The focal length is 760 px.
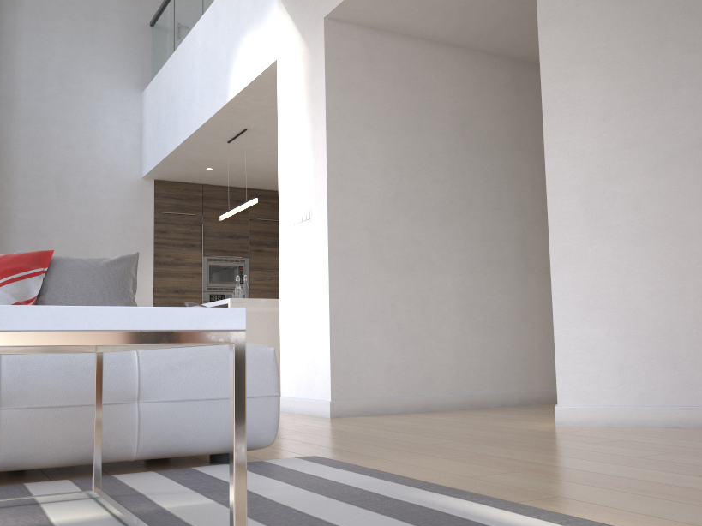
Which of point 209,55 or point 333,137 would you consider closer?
point 333,137

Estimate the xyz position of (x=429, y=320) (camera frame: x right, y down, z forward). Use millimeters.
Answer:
(513, 377, 4947)

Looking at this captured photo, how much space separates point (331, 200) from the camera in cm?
470

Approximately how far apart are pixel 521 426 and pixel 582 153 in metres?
1.40

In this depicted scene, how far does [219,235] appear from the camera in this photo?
938cm

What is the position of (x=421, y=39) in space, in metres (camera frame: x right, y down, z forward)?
(0.48, -1.52, 5.18)

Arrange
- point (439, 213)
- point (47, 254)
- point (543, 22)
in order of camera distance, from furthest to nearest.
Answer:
point (439, 213), point (543, 22), point (47, 254)

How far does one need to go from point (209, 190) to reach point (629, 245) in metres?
6.52

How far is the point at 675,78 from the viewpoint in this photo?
375cm

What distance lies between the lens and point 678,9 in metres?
3.78

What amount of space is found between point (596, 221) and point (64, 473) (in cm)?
267

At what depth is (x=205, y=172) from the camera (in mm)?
8787

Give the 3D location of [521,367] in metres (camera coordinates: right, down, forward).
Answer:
(1.18, 0.73, 5.27)

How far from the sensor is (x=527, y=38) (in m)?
5.21

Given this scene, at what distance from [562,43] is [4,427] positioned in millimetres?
3146

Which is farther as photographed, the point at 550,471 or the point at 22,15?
the point at 22,15

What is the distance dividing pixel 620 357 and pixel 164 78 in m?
6.17

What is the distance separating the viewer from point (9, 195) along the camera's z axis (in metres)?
8.27

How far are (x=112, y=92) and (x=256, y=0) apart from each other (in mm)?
3707

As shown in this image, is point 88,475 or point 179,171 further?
point 179,171

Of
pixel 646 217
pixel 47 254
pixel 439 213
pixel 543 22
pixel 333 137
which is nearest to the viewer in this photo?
pixel 47 254

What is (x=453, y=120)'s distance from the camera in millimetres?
5237

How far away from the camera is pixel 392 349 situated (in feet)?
15.7
